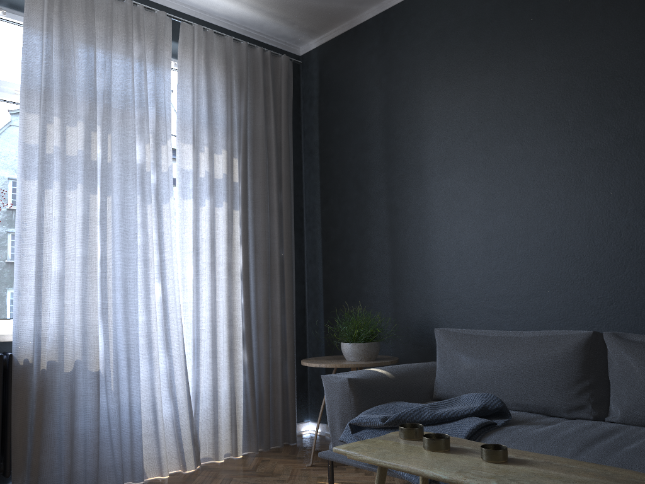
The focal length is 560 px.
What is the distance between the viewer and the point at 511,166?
10.1 ft

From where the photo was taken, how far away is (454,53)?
3.40 meters

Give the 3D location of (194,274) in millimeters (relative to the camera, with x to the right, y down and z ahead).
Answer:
(-785, 145, 3438)

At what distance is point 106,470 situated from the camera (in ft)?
9.82

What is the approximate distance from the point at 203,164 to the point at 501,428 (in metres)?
2.33

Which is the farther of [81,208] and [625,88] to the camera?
[81,208]

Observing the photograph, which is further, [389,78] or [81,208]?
[389,78]

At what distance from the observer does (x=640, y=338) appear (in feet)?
7.63

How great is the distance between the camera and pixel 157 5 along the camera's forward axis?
3.67 metres

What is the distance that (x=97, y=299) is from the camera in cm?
301

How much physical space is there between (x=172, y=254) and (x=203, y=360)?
0.67 metres

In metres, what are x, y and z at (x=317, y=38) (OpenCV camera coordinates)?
(-0.04, -1.65, 4.32)

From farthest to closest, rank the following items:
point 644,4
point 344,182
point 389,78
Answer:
point 344,182 > point 389,78 > point 644,4

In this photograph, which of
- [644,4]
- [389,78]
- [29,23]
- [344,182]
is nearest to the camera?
[644,4]

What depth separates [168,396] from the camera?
3.26 meters

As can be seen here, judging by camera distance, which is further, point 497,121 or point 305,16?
point 305,16

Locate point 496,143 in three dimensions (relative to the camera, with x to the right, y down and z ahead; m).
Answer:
(0.99, -0.61, 3.16)

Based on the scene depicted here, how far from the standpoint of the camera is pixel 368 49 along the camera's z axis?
3.94 metres

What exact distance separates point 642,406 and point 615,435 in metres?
0.18

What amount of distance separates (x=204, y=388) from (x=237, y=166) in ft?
4.76

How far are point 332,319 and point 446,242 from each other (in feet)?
3.66

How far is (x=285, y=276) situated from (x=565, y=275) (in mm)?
1846

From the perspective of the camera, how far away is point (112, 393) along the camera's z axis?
9.86 ft
